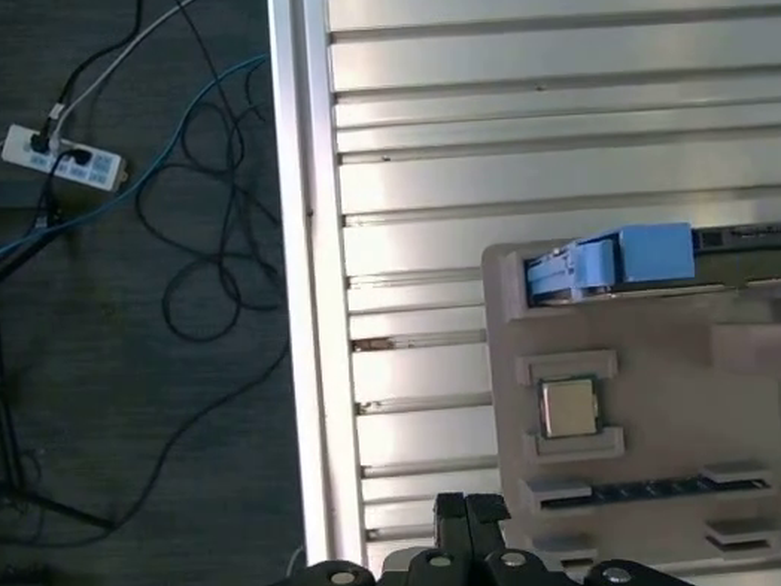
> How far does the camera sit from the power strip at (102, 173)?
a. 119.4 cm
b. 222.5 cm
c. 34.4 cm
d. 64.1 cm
a
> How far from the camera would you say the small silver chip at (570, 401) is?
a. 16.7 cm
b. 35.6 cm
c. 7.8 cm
b
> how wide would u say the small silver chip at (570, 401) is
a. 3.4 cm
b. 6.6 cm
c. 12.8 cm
a
